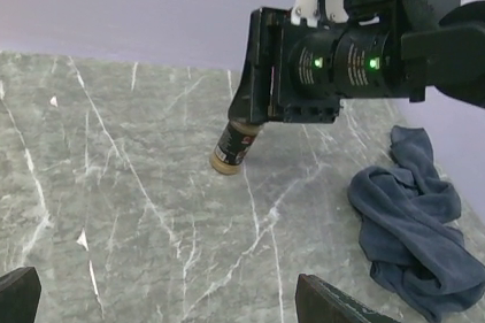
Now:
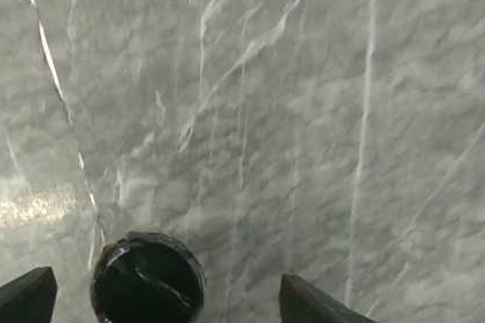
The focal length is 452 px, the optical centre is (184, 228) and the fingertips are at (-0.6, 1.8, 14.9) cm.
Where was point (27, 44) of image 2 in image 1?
[80, 270]
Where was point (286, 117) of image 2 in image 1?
out of view
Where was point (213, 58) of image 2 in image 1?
[190, 289]
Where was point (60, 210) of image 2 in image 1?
out of view
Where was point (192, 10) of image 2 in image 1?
[178, 263]
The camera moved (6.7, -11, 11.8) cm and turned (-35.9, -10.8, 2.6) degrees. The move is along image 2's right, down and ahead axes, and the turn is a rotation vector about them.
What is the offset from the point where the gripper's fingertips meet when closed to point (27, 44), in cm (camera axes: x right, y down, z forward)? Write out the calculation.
Match in image 1: (80, 270)
Lens distortion: small
Without the rotation = (80, 270) rotated by (35.9, 10.8, -2.6) degrees = (156, -33)
Parallax in x = 156 − 27 = 129 px
Pixels from centre = 156 − 184 = -28 px
Depth = (focal length × move right − pixels from centre × move ahead) / parallax = (452 × 6.7 − (-28) × 11.8) / 129 = (3028.4 − (-330.4)) / 129 = 3358.8 / 129 = 26.0 cm
Right of the camera ≈ -9.2 cm
Down from the camera ≈ -10.7 cm
Offset = (right, down, depth) − fingertips = (-9.2, -10.7, 26.0) − (-0.6, 1.8, 14.9) = (-8.6, -12.5, 11.1) cm
Is that point where the fingertips would close? no
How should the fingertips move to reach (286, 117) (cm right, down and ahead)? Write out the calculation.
Match in image 1: out of view, so can't triangulate
Estimated depth ≈ 27.3 cm
Right of the camera = (x − centre x) × depth / focal length = (286 − 184) × 27.3 / 452 = 6.2 cm
Down from the camera = (y − centre y) × depth / focal length = (117 − 228) × 27.3 / 452 = -6.7 cm
Offset = (right, down, depth) − fingertips = (6.2, -6.7, 27.3) − (-0.6, 1.8, 14.9) = (6.8, -8.5, 12.4) cm
Is that point where the fingertips would close? no
